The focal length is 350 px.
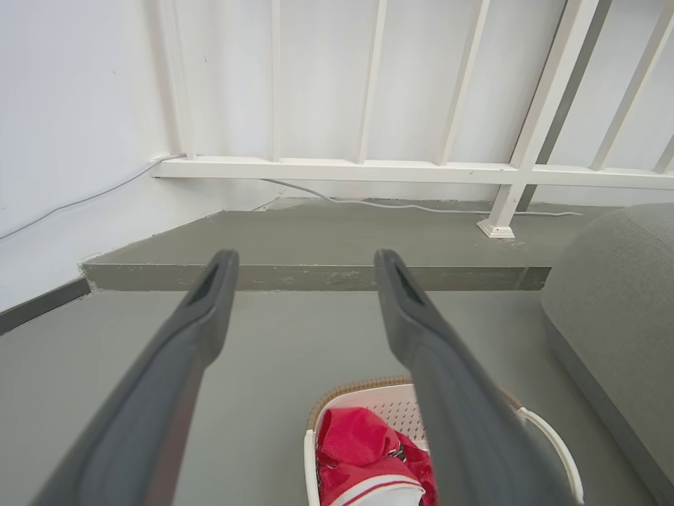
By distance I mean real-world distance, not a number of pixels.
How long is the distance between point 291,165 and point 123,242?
42.7cm

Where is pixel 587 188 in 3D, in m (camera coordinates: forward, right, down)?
(1.132, 0.774, -0.200)

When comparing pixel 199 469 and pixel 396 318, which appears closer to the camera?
pixel 396 318

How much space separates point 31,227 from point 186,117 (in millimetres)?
367

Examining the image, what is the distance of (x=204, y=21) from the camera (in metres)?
0.658

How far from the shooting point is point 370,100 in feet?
2.377

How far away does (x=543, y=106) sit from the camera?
766 millimetres

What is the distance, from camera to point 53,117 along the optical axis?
52.0 centimetres

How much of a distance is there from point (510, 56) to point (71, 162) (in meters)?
1.073

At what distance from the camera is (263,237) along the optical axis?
0.836m

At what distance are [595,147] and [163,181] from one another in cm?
118.0

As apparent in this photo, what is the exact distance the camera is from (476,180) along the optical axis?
842 mm

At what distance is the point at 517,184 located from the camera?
866 millimetres

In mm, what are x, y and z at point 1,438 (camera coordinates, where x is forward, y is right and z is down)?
(453, -513, 289)

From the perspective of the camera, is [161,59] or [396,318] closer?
[396,318]

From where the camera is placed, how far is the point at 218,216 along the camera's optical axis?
0.893 m

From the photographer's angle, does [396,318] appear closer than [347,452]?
Yes

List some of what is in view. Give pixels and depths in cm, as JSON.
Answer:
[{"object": "basket", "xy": [386, 405], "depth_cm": 48.7}]
